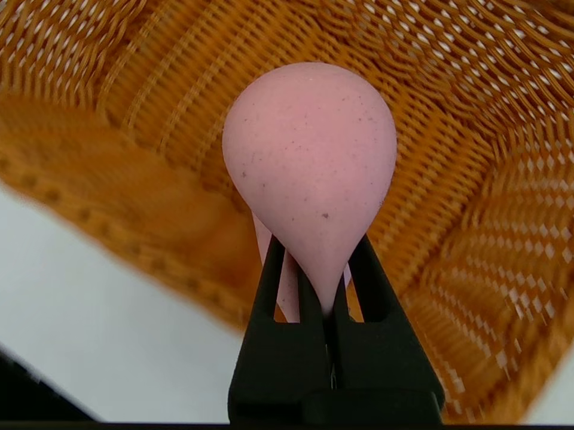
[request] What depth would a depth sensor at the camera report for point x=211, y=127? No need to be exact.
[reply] ~0.27 m.
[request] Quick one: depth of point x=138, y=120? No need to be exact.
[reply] ~0.26 m.
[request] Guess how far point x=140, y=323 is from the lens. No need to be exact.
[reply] ~0.25 m.
